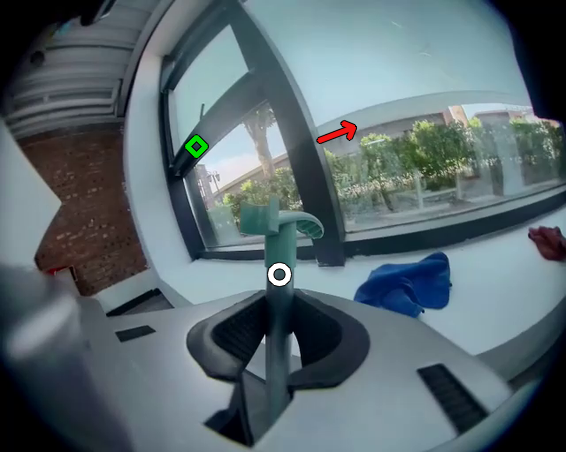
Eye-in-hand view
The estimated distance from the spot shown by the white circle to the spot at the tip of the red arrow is 0.448 m.
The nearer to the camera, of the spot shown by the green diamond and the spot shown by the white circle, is the spot shown by the white circle.
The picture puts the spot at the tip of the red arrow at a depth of 0.317 m.
